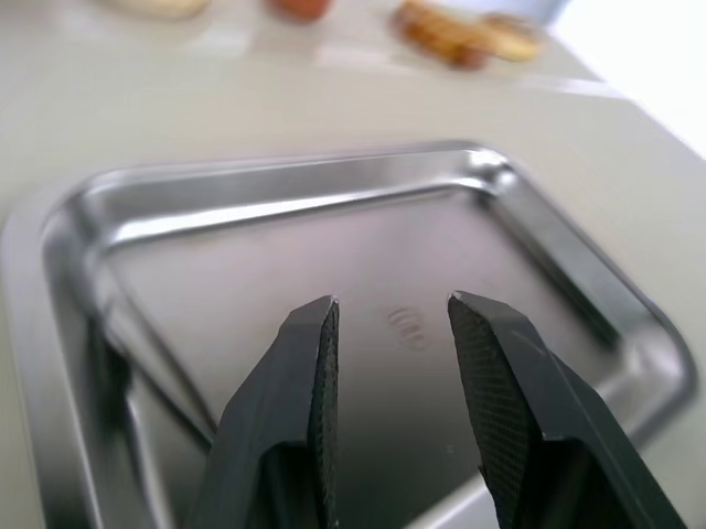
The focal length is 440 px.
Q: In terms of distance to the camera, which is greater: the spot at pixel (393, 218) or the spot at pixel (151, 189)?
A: The spot at pixel (393, 218).
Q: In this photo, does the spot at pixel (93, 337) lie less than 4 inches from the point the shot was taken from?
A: No.
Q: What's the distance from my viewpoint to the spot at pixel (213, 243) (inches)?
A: ~9 inches.
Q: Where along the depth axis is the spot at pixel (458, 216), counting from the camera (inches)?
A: ~12 inches.
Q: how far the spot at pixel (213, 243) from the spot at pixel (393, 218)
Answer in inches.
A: ~5 inches.
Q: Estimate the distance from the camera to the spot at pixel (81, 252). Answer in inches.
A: ~7 inches.
